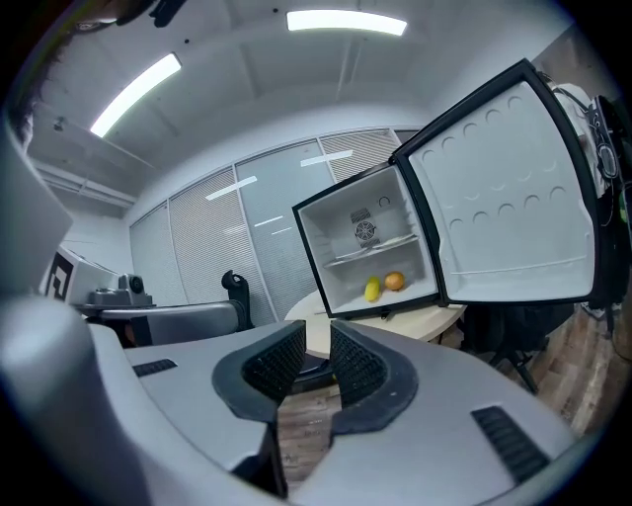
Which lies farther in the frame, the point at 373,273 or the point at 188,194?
the point at 188,194

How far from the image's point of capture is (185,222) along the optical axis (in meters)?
1.489

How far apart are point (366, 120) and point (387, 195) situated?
77.71 inches

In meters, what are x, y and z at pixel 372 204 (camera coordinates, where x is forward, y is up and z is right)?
(0.618, 0.201, 0.241)

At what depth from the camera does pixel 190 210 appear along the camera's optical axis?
150.0 centimetres

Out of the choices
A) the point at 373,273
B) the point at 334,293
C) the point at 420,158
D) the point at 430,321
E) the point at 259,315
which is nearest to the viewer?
the point at 420,158

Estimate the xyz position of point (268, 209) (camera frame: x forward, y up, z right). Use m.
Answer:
(1.541, 0.442, -0.537)

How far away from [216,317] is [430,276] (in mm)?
527

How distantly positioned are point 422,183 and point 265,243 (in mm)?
1455

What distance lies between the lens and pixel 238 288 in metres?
1.231

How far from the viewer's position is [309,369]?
952 millimetres

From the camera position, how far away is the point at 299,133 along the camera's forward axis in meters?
1.612

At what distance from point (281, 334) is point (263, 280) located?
1530 millimetres

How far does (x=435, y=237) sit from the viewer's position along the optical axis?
0.324 metres

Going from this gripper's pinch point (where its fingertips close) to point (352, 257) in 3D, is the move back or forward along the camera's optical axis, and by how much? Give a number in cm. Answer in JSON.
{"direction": "forward", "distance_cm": 41.0}

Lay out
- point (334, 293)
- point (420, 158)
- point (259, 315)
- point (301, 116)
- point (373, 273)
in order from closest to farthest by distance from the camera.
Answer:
point (420, 158) → point (334, 293) → point (373, 273) → point (259, 315) → point (301, 116)

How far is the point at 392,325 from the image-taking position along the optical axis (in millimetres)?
390

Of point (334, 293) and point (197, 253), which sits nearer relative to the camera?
point (334, 293)

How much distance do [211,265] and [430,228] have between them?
1887 millimetres

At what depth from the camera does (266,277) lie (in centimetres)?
149.5

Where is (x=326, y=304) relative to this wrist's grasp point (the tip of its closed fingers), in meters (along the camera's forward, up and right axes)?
(0.434, -0.154, 0.039)

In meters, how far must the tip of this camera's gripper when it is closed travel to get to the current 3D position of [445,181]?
0.400

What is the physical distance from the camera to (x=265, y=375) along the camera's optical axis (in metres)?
0.067

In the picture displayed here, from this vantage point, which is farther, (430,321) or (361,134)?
(361,134)

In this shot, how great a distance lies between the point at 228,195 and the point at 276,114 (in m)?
1.346

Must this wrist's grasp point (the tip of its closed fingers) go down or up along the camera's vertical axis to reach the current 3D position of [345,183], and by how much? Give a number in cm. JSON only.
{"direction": "up", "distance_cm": 27.0}

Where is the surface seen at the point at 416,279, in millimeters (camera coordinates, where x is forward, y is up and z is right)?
(500, -111, 373)
